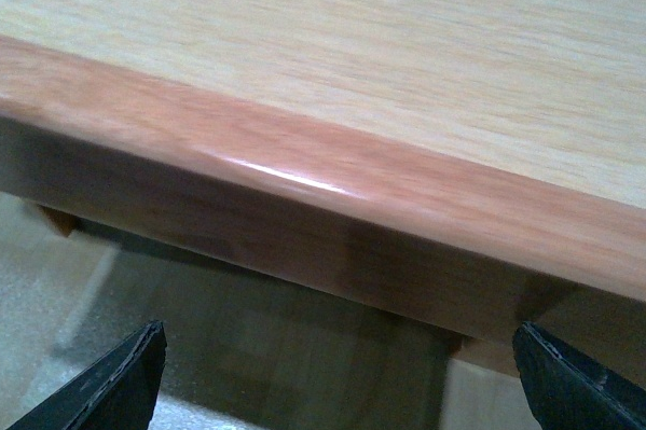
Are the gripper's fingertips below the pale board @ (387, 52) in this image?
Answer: Yes.
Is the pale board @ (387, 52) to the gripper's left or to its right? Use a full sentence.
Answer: Aligning the TCP with the pale board @ (387, 52) requires a shift to the right.
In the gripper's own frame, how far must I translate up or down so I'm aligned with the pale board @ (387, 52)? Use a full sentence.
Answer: For the arm to point straight at the pale board @ (387, 52), its up/down shift in the gripper's frame is 2.1in up.
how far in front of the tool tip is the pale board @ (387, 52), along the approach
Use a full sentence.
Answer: In the gripper's forward direction, the gap from the tips to the pale board @ (387, 52) measures 2.5in.
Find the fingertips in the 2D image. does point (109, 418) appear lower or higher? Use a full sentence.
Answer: Point (109, 418) is lower in the 2D image.
